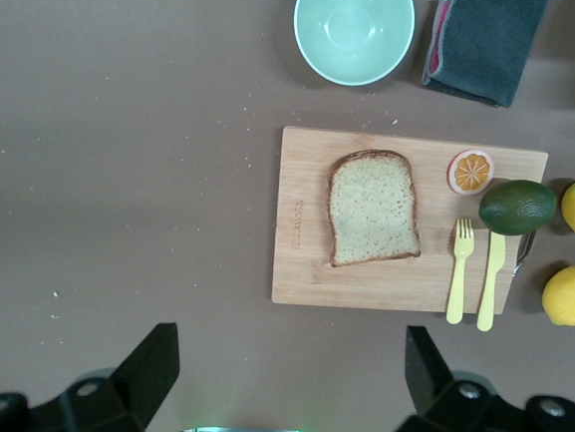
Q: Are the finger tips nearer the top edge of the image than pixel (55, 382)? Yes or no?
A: Yes
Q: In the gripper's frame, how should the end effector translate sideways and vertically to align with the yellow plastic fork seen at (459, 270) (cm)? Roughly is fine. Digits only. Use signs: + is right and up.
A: 20, -8
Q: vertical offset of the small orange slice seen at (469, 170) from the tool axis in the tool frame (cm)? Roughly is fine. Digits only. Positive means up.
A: 5
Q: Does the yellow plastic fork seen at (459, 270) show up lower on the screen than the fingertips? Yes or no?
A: No
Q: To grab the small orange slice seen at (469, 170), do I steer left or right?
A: right
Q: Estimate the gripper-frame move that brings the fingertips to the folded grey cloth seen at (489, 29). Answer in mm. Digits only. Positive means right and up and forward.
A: 198, 209, 280
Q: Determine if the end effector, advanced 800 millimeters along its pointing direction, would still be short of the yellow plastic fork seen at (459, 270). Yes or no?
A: No
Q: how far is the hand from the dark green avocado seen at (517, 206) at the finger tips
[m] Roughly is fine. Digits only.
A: 0.36
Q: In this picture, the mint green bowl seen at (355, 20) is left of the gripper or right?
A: right
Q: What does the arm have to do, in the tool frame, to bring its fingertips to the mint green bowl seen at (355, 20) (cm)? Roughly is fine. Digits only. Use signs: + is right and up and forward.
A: 5, 22, 28
